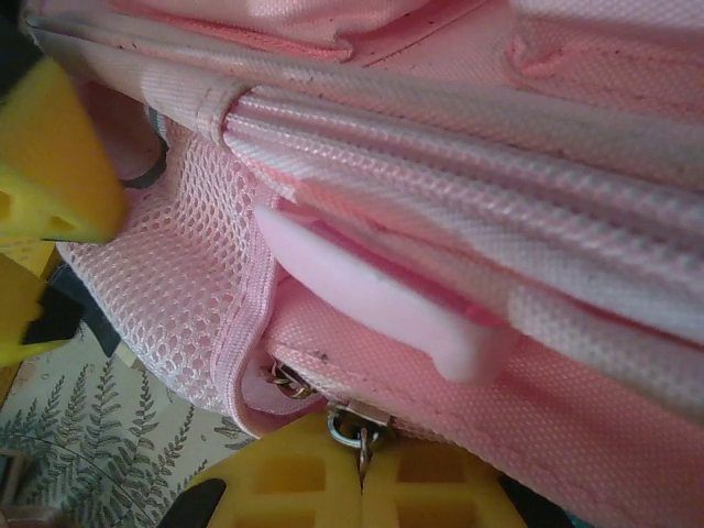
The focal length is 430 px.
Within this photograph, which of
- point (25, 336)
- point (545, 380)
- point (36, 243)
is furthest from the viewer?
point (36, 243)

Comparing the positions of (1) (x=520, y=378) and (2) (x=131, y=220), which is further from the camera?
(2) (x=131, y=220)

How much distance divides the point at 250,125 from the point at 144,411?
0.197m

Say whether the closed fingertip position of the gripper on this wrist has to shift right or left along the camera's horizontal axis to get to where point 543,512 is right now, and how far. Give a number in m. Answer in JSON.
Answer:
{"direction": "right", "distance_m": 0.023}

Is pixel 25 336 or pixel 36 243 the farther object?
pixel 36 243

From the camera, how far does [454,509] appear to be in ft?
0.191

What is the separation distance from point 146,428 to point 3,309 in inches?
3.86

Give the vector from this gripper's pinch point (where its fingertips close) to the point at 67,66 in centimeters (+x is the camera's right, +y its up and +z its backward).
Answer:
(-6.8, 8.1, -0.5)

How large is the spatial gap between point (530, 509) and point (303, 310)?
1.78 inches

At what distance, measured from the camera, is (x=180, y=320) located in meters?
0.083

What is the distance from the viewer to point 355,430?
7.6 centimetres

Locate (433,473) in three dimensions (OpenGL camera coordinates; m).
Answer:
(0.012, -0.033, -0.066)

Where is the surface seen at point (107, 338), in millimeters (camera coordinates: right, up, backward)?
(-144, -43, -248)

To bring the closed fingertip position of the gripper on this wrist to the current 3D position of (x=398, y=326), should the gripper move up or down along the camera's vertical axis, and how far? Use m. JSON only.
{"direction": "up", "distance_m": 0.027}

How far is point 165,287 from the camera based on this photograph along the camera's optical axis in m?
0.087

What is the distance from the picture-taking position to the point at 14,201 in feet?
0.283

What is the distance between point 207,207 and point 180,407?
0.493 ft

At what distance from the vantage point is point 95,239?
0.326 feet

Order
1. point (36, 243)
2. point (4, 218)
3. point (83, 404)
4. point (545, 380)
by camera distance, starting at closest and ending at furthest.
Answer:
point (545, 380)
point (4, 218)
point (83, 404)
point (36, 243)

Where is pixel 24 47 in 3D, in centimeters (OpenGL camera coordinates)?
(-7.1, 4.7, -9.2)

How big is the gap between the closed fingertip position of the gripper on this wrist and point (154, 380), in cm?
16.7

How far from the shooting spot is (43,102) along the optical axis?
0.089 metres

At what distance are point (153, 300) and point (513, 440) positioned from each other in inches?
2.77

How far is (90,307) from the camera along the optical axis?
260mm

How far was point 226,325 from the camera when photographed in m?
0.080

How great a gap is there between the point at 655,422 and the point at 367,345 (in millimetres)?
46

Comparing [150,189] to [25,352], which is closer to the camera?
[150,189]
